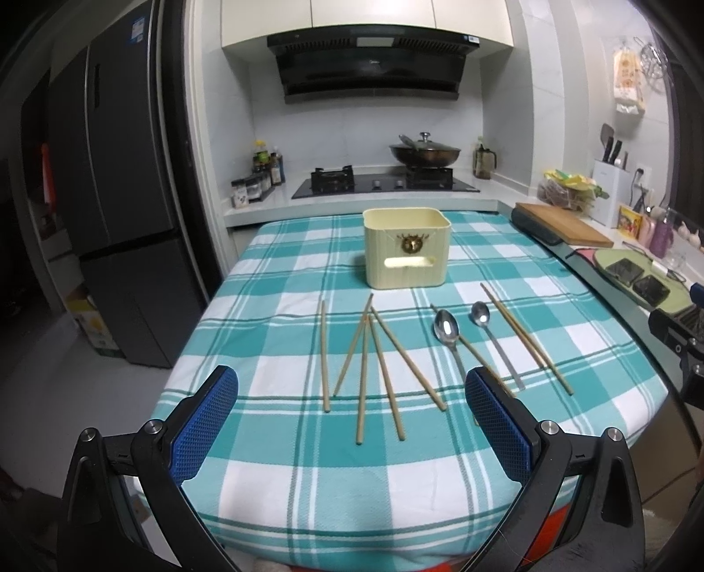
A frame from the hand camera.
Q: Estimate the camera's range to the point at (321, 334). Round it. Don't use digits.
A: forty-two centimetres
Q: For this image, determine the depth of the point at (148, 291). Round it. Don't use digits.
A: ninety-nine centimetres
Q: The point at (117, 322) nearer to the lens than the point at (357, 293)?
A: no
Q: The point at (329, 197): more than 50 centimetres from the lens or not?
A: yes
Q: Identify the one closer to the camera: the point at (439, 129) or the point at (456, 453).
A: the point at (456, 453)
